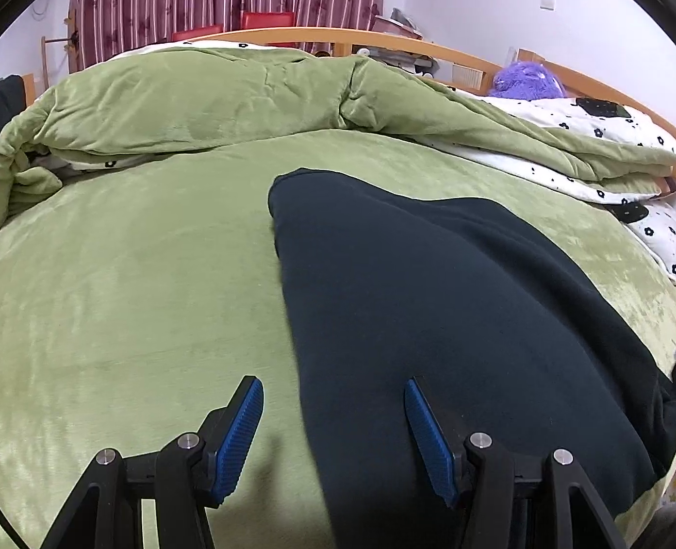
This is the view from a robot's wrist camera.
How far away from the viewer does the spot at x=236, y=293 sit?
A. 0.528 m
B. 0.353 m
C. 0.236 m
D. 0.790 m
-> C.
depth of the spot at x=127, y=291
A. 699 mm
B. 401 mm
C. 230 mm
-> C.
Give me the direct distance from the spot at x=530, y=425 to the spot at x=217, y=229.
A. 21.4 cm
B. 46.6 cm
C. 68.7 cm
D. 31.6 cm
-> D.
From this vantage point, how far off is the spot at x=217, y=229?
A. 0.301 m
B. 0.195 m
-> A.
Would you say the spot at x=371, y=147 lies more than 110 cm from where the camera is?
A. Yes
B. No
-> B.
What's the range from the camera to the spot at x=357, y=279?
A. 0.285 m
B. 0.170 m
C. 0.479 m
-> B.
